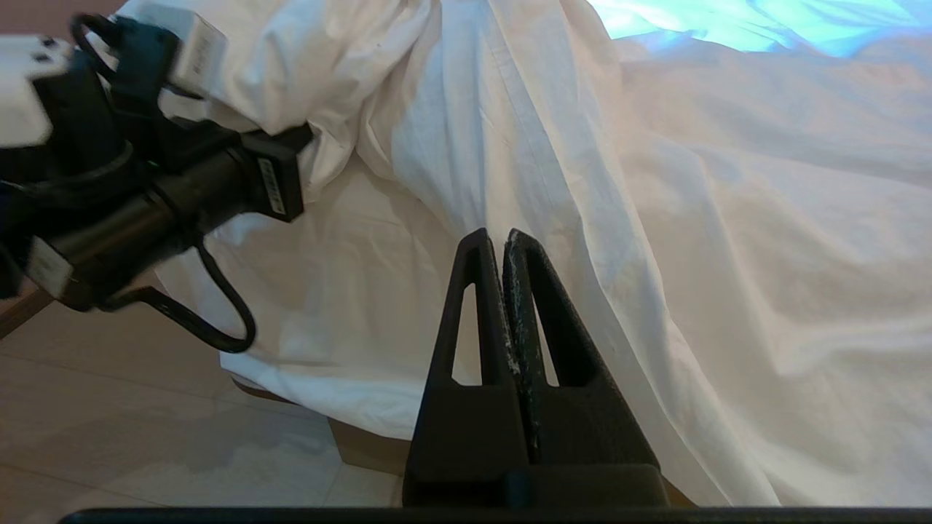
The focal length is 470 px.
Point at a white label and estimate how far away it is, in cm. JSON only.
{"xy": [46, 268], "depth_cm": 22.1}
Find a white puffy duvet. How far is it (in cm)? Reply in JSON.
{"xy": [700, 150], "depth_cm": 30.1}
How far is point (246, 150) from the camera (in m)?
0.292
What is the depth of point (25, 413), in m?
0.868
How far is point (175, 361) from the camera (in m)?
0.953
